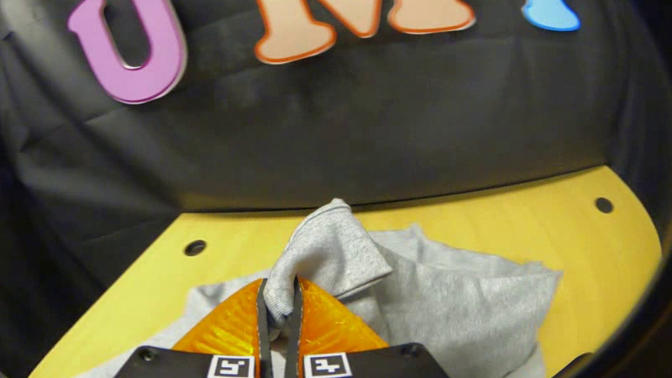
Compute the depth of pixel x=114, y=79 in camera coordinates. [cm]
roughly 32.6 centimetres
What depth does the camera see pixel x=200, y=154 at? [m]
roughly 0.454 metres
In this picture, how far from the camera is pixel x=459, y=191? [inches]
roughly 18.9 inches
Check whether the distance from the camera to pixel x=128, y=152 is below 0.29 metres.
nope
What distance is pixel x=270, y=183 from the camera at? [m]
roughly 0.489 metres
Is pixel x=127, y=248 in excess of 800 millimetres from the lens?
nope
